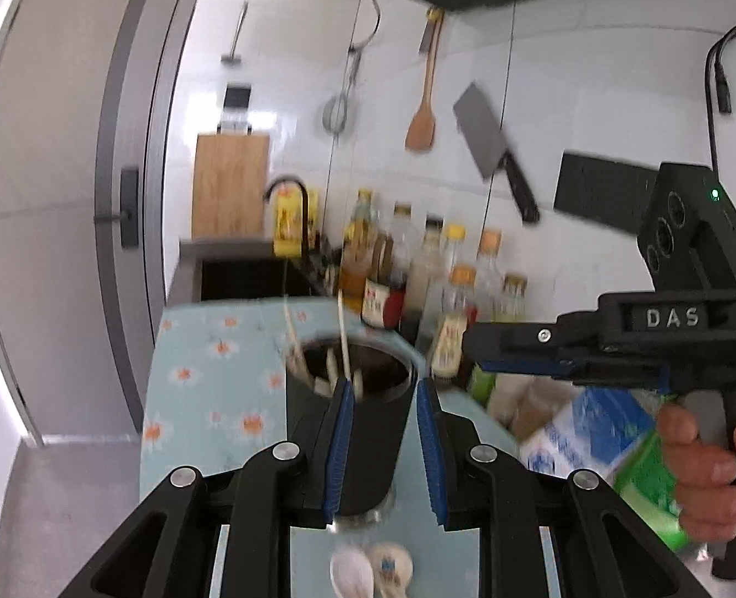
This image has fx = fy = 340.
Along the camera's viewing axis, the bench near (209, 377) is 47.4 centimeters out.
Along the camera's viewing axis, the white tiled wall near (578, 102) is 35.1 centimeters out.
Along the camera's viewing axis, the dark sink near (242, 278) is 111.0 centimeters out.
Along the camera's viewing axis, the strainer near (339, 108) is 98.6 centimeters out.
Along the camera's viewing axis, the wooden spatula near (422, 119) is 66.5 centimeters out.
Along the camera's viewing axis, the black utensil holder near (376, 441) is 24.6 centimeters out.
